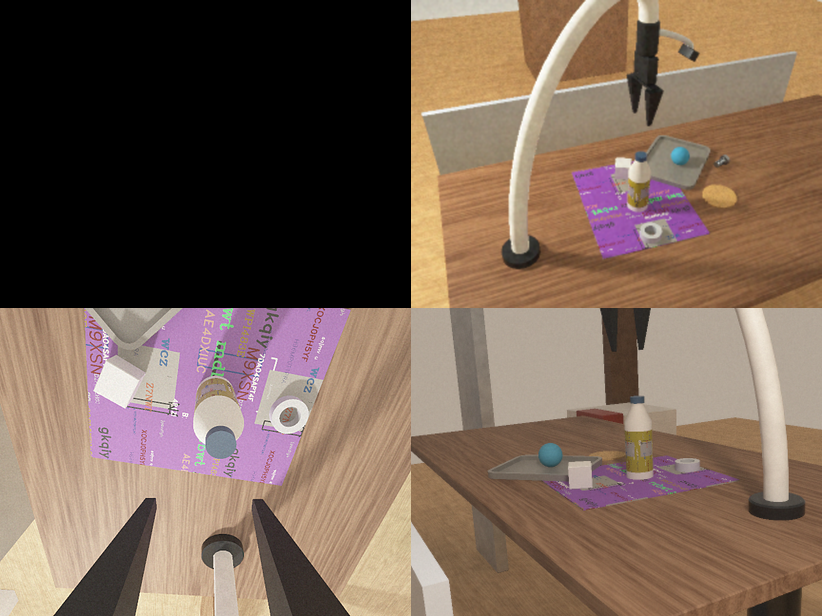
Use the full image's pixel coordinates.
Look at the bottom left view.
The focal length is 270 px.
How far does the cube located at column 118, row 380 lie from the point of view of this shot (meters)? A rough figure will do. approx. 0.35 m
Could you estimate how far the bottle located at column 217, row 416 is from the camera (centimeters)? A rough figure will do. approx. 27 cm
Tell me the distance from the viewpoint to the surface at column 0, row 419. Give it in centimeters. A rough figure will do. approx. 66 cm
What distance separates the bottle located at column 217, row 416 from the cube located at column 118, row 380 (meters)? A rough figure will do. approx. 0.16 m
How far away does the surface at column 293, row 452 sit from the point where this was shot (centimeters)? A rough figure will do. approx. 45 cm
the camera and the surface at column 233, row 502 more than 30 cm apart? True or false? true
